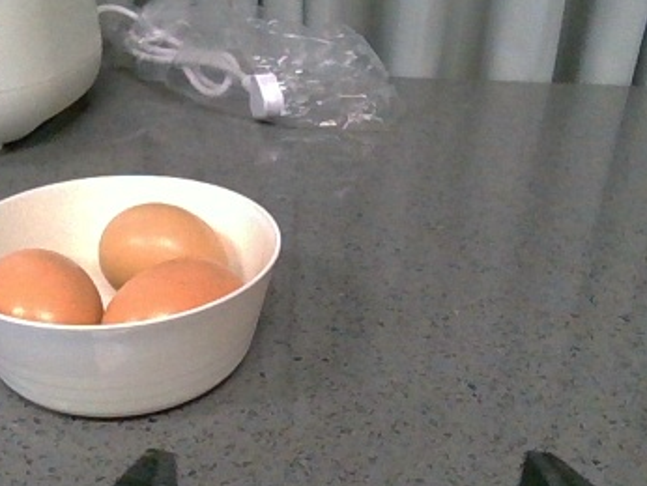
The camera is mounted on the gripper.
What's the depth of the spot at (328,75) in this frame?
About 21.0 in.
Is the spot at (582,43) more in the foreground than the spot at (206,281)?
No.
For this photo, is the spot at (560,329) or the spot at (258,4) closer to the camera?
That would be the spot at (560,329).
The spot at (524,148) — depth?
20.4 in, roughly.
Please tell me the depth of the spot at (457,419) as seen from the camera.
That's 10.2 in.
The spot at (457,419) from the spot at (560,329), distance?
3.2 in
